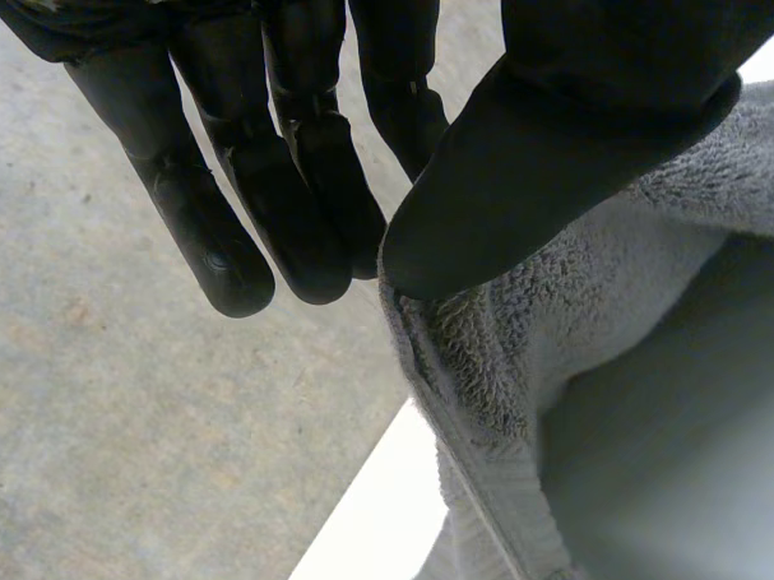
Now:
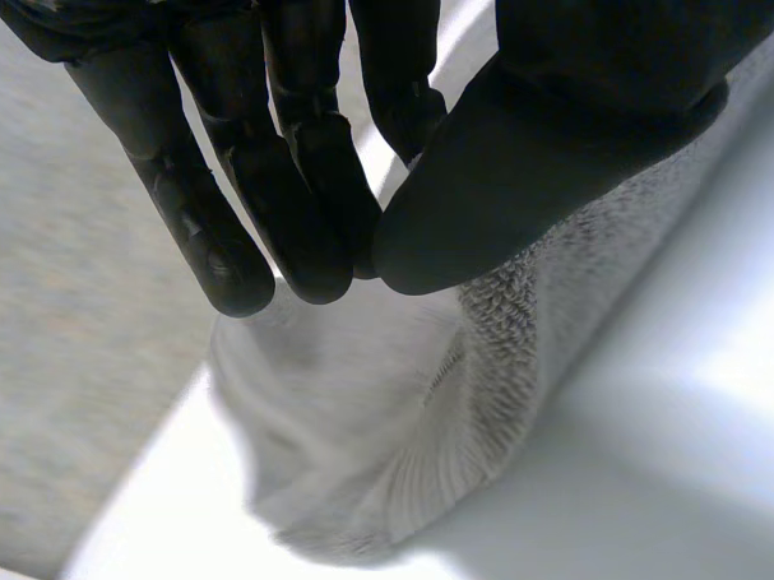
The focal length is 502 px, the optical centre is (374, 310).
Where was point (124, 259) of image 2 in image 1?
[267, 412]
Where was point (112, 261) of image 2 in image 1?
[257, 415]
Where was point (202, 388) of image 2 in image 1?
[332, 538]
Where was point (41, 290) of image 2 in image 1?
[199, 442]
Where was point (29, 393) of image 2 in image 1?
[183, 537]
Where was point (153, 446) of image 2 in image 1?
out of view
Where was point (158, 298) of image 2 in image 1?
[294, 447]
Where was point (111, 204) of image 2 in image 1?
[258, 364]
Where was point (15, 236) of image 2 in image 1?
[183, 396]
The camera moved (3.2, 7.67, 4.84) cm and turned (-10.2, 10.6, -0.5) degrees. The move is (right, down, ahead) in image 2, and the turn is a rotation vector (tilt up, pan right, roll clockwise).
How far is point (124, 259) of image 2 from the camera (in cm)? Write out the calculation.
Same point in image 1: (267, 412)
Lens distortion: small
Corrected for the turn = (267, 412) rotated by (10.2, -10.6, 0.5) degrees = (167, 323)
Shift in y = 323 − 259 = 64 px
Pixels from centre = 323 − 310 = 13 px
Depth = (focal length × move down − pixels from centre × move ahead) ÷ shift = (502 × 7.67 − 13 × 4.84) ÷ 64 = (3850.34 − 62.92) ÷ 64 = 3787.42 ÷ 64 = 59.2 cm
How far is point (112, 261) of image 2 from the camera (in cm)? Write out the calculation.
Same point in image 1: (257, 415)
Lens distortion: small
Corrected for the turn = (257, 415) rotated by (10.2, -10.6, 0.5) degrees = (156, 326)
Shift in y = 326 − 261 = 65 px
Pixels from centre = 326 − 310 = 16 px
Depth = (focal length × move down − pixels from centre × move ahead) ÷ shift = (502 × 7.67 − 16 × 4.84) ÷ 65 = (3850.34 − 77.44) ÷ 65 = 3772.9 ÷ 65 = 58.0 cm
